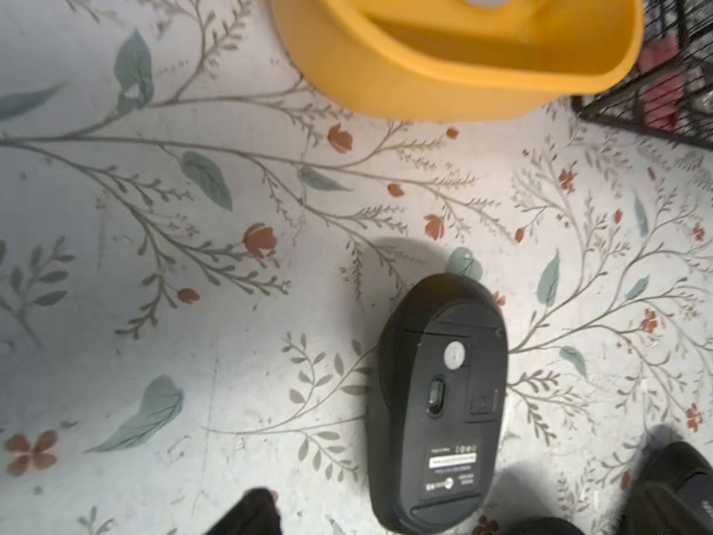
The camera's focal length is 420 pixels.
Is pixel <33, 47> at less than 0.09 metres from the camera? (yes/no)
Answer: No.
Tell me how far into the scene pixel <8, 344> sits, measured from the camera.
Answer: 0.151 metres.
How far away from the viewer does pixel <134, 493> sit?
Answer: 0.155 metres.
